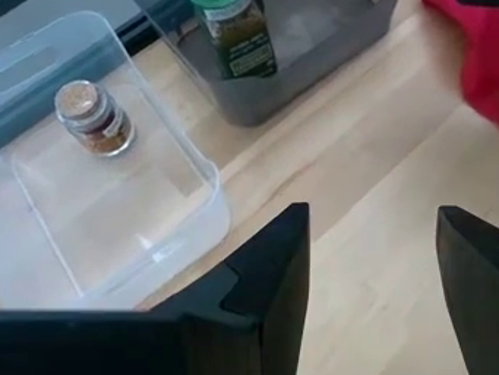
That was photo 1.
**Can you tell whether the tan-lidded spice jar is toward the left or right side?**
left

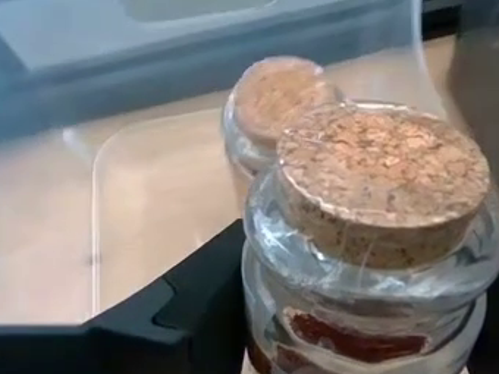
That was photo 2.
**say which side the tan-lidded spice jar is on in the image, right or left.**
right

